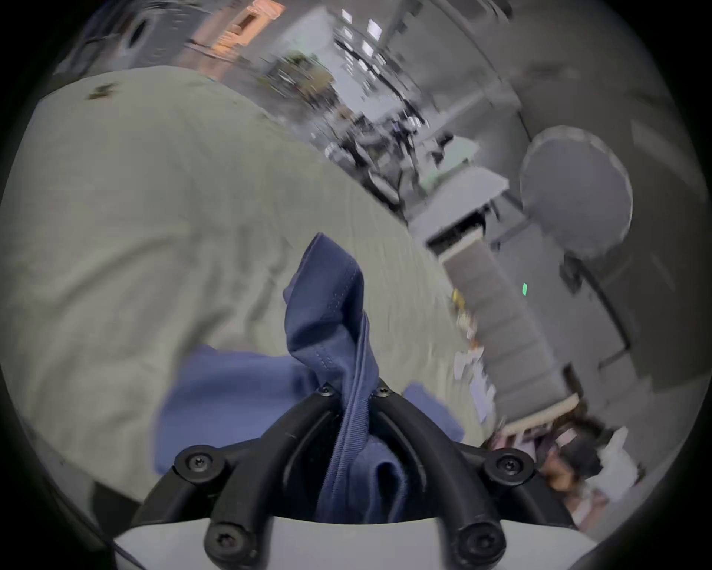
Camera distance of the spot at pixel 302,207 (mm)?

477 mm

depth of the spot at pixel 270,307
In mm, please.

272 mm

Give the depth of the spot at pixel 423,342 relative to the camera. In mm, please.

577 mm

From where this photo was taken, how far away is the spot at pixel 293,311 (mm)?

103 mm

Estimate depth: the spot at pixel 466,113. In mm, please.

3954 mm

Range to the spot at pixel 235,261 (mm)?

261 mm

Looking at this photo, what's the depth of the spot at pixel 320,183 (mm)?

661 mm

